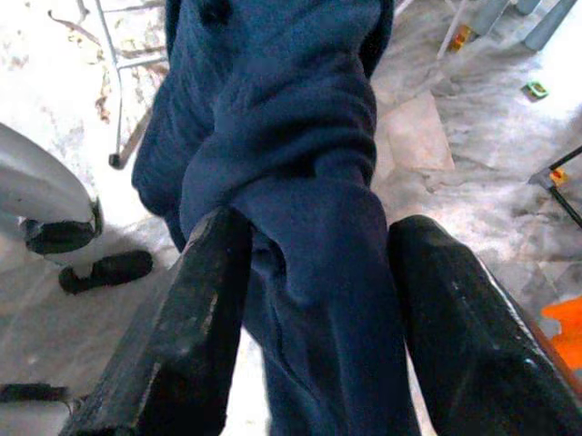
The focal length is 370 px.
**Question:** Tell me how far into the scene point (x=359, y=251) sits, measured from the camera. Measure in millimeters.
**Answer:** I'd estimate 80 millimeters.

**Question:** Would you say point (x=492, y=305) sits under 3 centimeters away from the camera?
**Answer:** no

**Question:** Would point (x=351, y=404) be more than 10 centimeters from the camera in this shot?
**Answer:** no

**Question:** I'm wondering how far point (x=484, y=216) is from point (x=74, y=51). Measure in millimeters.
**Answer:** Close to 1281 millimeters.

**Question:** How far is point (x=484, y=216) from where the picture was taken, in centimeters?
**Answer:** Its depth is about 101.0 centimeters.

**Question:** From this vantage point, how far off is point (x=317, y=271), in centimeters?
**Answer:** The depth is 7.6 centimeters.

